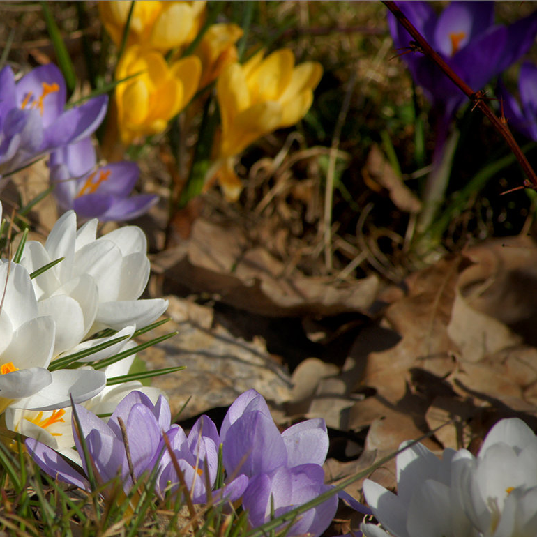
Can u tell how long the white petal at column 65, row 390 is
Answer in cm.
About 3.1 cm.
